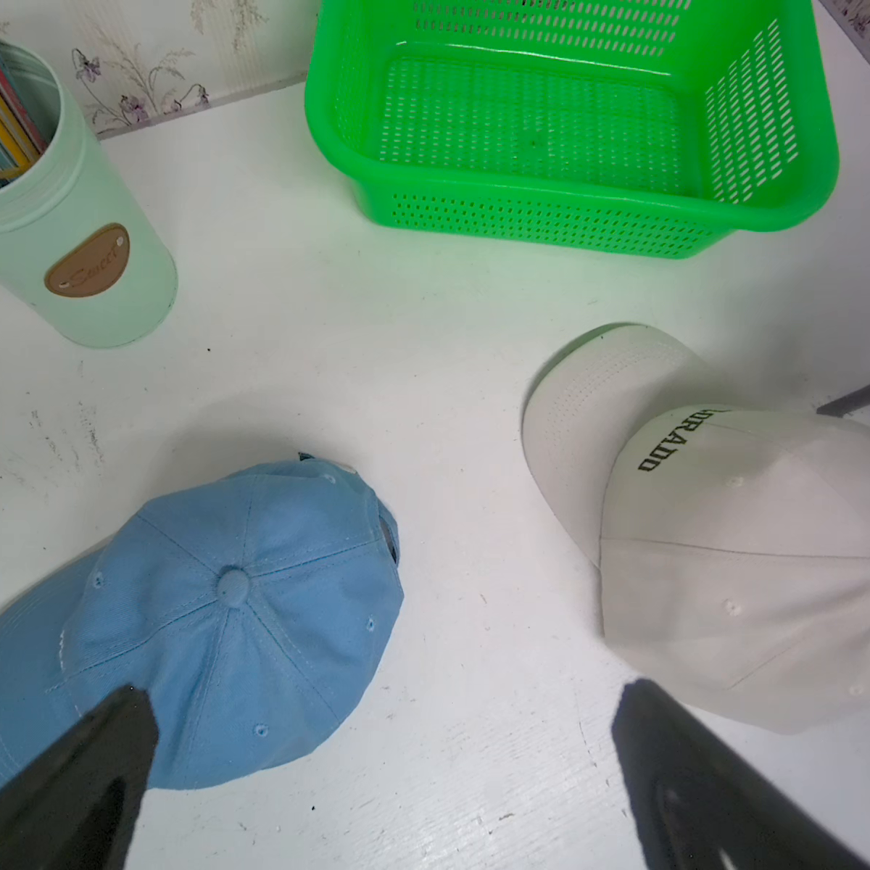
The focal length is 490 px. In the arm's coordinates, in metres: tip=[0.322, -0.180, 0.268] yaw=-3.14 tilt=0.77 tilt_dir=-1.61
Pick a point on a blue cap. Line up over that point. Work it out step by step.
Blue cap: pixel (228, 626)
Where the gripper would land: (375, 630)
Gap right in the picture ≈ -0.070 m
Gap up in the picture ≈ 0.005 m
Picture right, in the arm's axes = (cos(yaw), sin(yaw)) = (cos(-3.14), sin(-3.14)) = (-1.000, -0.002)
Picture up, in the arm's axes = (-sin(yaw), cos(yaw)) = (0.002, -1.000)
Move = gap right · picture right + gap up · picture up = -0.070 · (-1.000, -0.002) + 0.005 · (0.002, -1.000) = (0.070, -0.005) m
Goal = tip + move = (0.322, -0.180) + (0.070, -0.005) = (0.392, -0.185) m
Length of the move = √(0.070² + (-0.005)²) = 0.070 m
Lined up before the move (within 0.02 m)? 0.070 ≥ 0.02, so no
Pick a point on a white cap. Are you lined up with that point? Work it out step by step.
White cap: pixel (754, 557)
Where the gripper would land: (375, 630)
Gap right in the picture ≈ 0.200 m
Gap up in the picture ≈ 0.036 m
Picture right, in the arm's axes = (cos(yaw), sin(yaw)) = (cos(-3.14), sin(-3.14)) = (-1.000, -0.002)
Picture up, in the arm's axes = (-sin(yaw), cos(yaw)) = (0.002, -1.000)
Move = gap right · picture right + gap up · picture up = 0.200 · (-1.000, -0.002) + 0.036 · (0.002, -1.000) = (-0.200, -0.036) m
Goal = tip + move = (0.322, -0.180) + (-0.200, -0.036) = (0.122, -0.216) m
Length of the move = √((-0.200)² + (-0.036)²) = 0.203 m
Lined up (within 0.02 m)? 0.203 ≥ 0.02, so no
